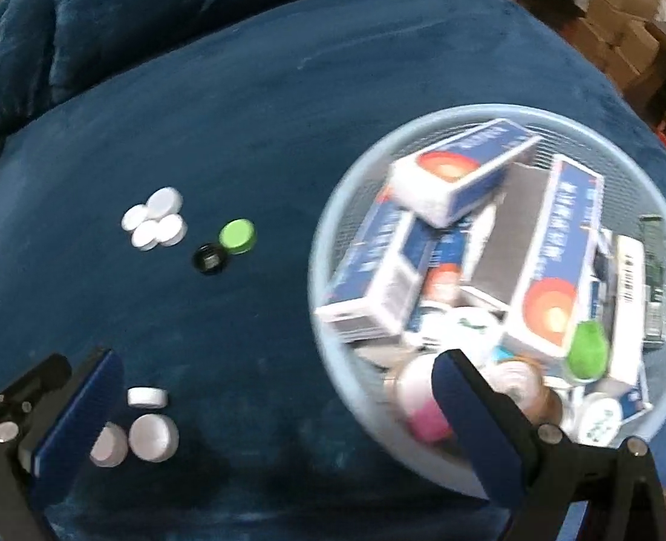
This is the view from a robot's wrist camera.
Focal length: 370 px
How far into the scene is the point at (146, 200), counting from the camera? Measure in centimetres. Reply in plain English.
The depth of the point at (146, 200) is 39 centimetres.
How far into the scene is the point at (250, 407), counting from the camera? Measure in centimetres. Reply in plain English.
The depth of the point at (250, 407) is 27 centimetres.
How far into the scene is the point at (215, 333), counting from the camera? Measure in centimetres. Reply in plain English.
The depth of the point at (215, 333) is 30 centimetres.
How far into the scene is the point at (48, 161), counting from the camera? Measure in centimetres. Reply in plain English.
The depth of the point at (48, 161) is 47 centimetres.
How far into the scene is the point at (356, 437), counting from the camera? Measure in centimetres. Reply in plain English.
The depth of the point at (356, 437) is 25 centimetres.
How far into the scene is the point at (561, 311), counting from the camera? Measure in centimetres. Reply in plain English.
The depth of the point at (561, 311) is 17 centimetres.
